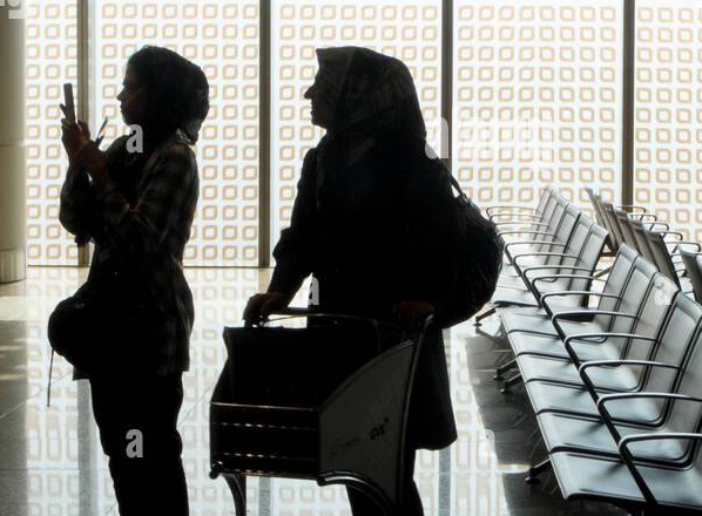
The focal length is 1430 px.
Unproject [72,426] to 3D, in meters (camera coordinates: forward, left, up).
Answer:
(7.21, 1.35, -0.82)

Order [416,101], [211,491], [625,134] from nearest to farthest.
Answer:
[416,101]
[211,491]
[625,134]

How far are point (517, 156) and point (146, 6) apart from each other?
12.0 ft

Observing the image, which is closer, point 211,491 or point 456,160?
point 211,491

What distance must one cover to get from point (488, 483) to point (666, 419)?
1219 millimetres

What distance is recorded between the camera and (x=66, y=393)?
26.3 ft

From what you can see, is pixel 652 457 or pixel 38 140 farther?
pixel 38 140

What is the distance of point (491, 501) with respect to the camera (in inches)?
226

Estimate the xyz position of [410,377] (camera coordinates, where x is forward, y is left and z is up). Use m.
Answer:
(3.94, -0.16, -0.33)

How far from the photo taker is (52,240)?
13.6 m

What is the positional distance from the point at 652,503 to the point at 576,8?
30.6 feet

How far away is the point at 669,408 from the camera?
196 inches

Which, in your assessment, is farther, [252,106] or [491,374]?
[252,106]

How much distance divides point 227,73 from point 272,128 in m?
0.65

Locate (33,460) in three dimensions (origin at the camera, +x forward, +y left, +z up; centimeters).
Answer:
(655, 139, -89)

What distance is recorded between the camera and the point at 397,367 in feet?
12.8

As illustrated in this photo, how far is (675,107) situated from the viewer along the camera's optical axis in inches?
511

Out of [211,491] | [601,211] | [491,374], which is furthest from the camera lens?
[601,211]

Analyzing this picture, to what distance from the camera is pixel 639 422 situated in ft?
16.7

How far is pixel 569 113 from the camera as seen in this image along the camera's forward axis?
42.9ft

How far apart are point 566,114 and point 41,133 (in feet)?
16.0

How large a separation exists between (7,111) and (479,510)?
25.0 feet

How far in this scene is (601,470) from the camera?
4506 millimetres
